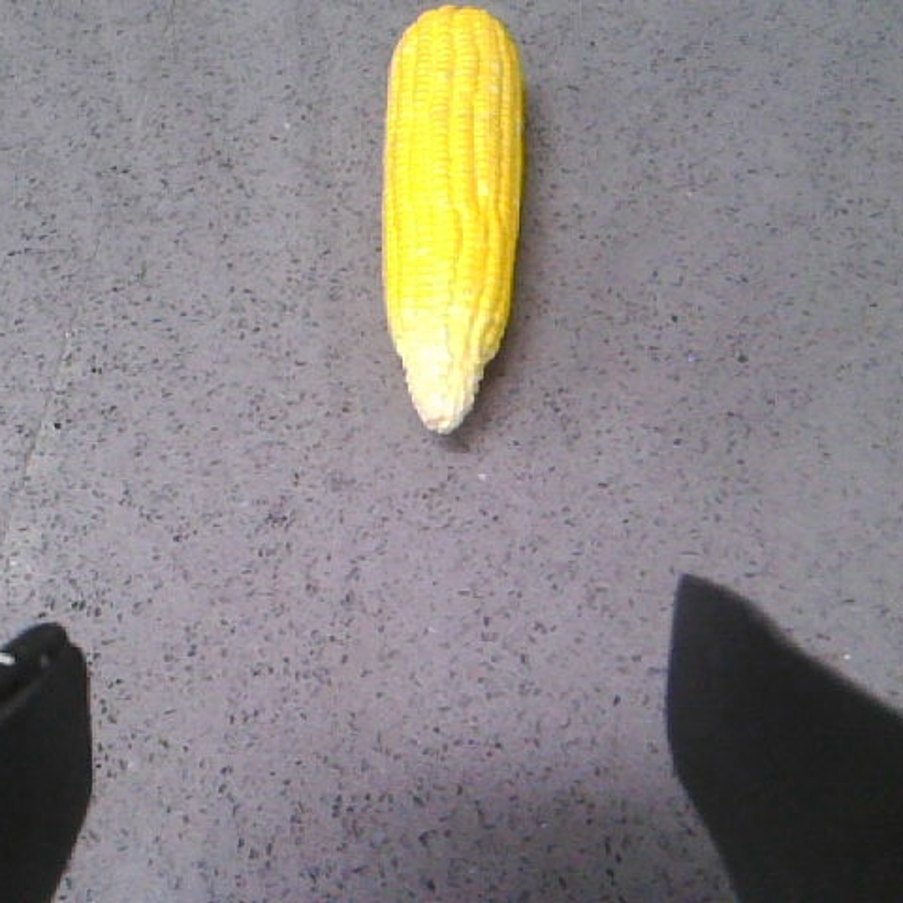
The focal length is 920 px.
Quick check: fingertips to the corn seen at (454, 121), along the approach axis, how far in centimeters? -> 24.3
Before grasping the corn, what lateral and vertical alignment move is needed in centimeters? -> right 2.6 and up 5.8
